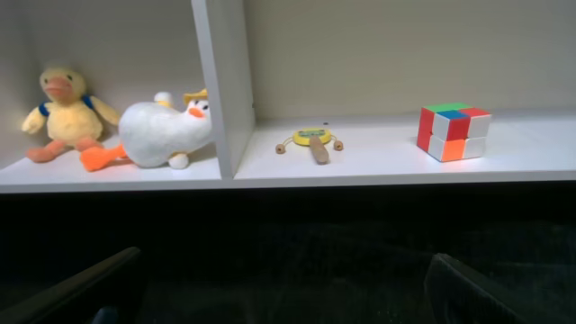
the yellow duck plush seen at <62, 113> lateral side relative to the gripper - Left.
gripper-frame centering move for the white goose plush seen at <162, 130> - 0.142 m left, 0.048 m down.
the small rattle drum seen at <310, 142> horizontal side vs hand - Right.
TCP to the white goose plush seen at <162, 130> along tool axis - 0.229 m.
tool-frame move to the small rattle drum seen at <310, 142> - 0.024 m right, 0.077 m down, 0.267 m forward.
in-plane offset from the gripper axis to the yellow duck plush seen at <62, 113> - 0.311 m left, 0.054 m down.
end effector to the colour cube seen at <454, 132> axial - 0.214 m.
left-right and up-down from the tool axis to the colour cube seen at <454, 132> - 0.170 m right, 0.041 m down.
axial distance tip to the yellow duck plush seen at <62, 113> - 0.305 m.
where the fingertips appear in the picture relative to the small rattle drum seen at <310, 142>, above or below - Below.
